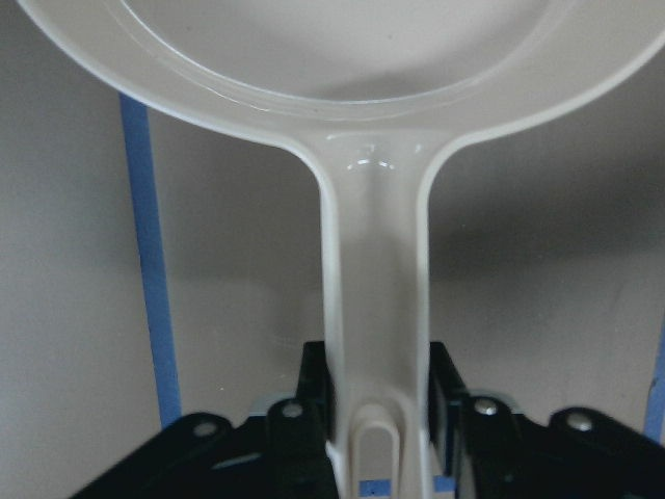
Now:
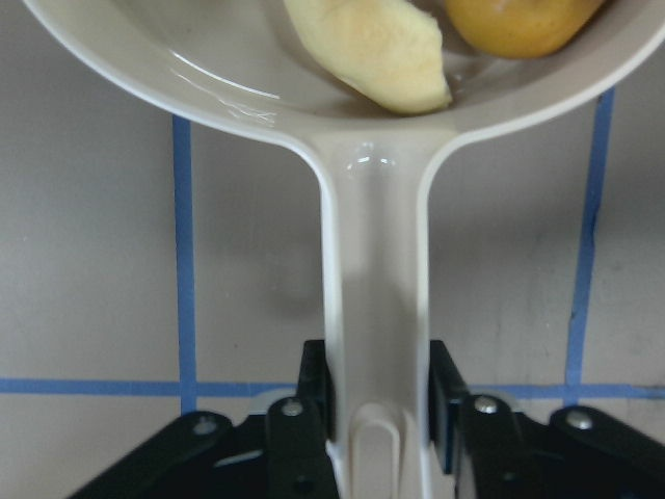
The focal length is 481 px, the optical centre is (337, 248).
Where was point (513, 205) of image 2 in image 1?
[608, 275]
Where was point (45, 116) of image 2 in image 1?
out of view
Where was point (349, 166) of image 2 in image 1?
moved
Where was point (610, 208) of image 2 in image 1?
out of view
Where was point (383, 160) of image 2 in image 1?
moved
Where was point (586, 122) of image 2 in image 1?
out of view
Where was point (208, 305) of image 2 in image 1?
hidden
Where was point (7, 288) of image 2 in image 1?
out of view
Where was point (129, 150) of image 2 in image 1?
[71, 226]
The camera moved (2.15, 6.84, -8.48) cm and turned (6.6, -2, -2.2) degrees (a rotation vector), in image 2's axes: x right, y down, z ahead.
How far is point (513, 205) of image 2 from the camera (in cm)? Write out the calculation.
In image 1: (608, 275)
Lens distortion: small
Without the rotation = (608, 275) rotated by (-6.6, 2, 2.2) degrees = (632, 344)
Parallax in y = 344 − 205 = 139 px
Pixels from centre = 344 − 248 = 96 px
Depth = (focal length × move down − pixels from centre × move ahead) ÷ parallax = (481 × 6.84 − 96 × (-8.48)) ÷ 139 = (3290.04 − (-814.08)) ÷ 139 = 4104.12 ÷ 139 = 29.5 cm
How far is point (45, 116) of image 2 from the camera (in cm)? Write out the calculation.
In image 1: out of view, so can't triangulate
Depth ≈ 28.2 cm
